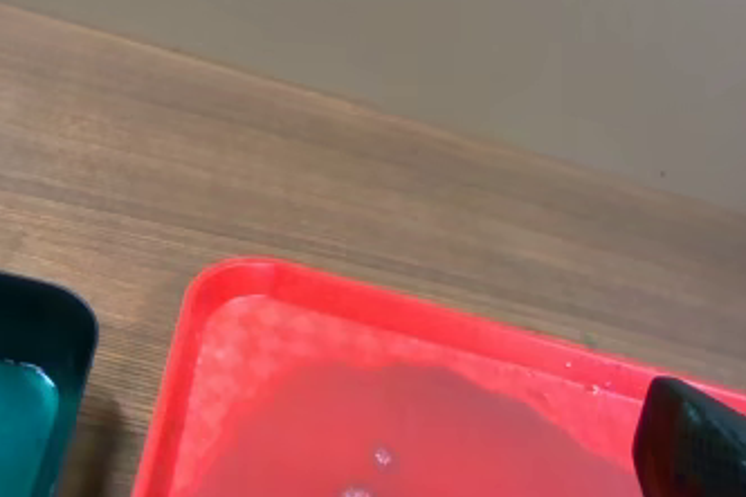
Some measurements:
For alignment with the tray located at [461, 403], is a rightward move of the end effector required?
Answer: yes
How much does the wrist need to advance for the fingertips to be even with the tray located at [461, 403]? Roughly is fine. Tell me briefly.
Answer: Around 20 centimetres to go.
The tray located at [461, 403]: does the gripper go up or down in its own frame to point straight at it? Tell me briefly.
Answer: Move the gripper down.
